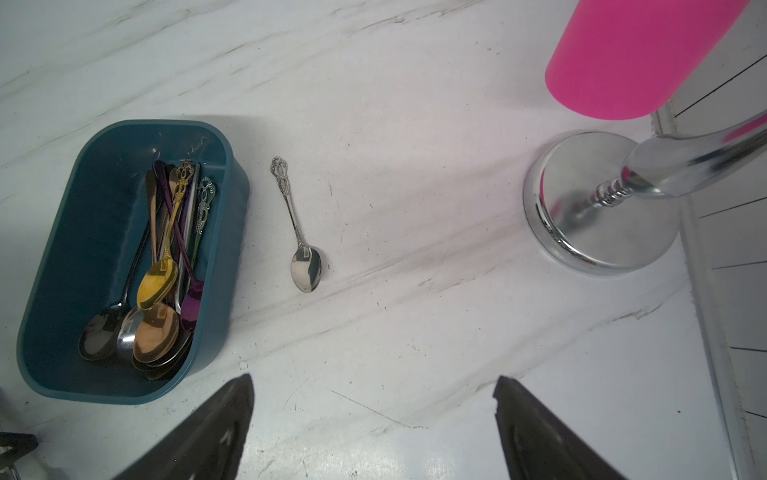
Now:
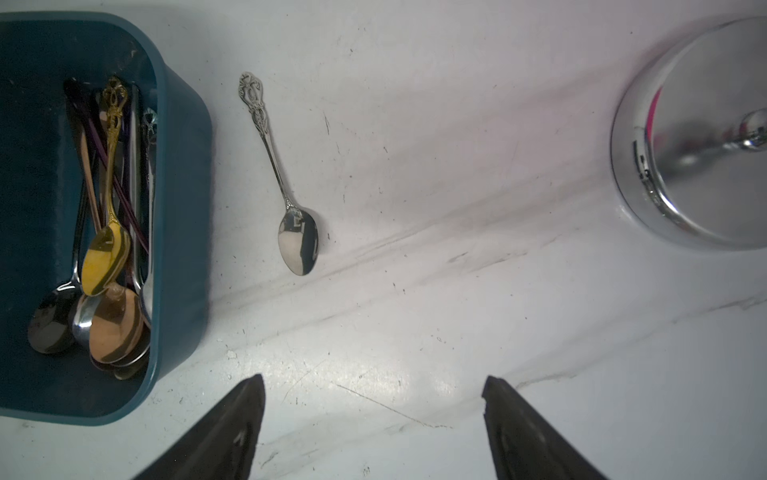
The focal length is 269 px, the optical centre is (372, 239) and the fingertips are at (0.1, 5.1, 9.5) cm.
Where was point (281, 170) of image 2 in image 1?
[296, 219]
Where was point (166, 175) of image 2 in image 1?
[221, 221]
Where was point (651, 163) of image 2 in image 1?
[548, 218]
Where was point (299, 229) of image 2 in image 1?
[308, 259]
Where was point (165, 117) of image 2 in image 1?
[228, 181]
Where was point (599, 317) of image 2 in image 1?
[534, 327]
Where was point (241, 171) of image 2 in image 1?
[266, 220]
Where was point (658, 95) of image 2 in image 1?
[543, 174]
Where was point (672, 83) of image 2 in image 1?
[550, 167]
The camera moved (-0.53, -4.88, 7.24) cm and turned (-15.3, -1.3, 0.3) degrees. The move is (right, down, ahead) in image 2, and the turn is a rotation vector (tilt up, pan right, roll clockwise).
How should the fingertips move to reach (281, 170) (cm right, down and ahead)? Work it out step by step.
Match in image 1: (296, 219)
Lens distortion: small, but non-square pixels can throw off triangulation
Depth by eye ≈ 22.5 cm
Right of the camera ≈ -7.7 cm
Down from the camera ≈ -5.4 cm
Offset = (right, down, depth) - fingertips = (-7.7, -5.4, 22.5) - (0.1, 5.1, 9.5) = (-7.8, -10.5, 13.0) cm
Would the fingertips close on that exact spot? no
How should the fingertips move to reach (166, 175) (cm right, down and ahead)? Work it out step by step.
Match in image 1: (221, 221)
Lens distortion: small
With the camera's turn undone = (221, 221) rotated by (15.3, 1.3, -0.3) degrees = (221, 147)
Parallax in x = 221 - 166 = 55 px
Pixels from centre = 221 - 372 = -151 px
Depth = (focal length × move right - pixels from centre × move ahead) / parallax = (269 × (-0.53) - (-151) × 7.24) / 55 = (-142.57 - (-1093.24)) / 55 = 950.67 / 55 = 17.3 cm
Right of the camera ≈ -13.3 cm
Down from the camera ≈ -3.8 cm
Offset = (right, down, depth) - fingertips = (-13.3, -3.8, 17.3) - (0.1, 5.1, 9.5) = (-13.4, -8.9, 7.8) cm
Would the fingertips close on that exact spot? no
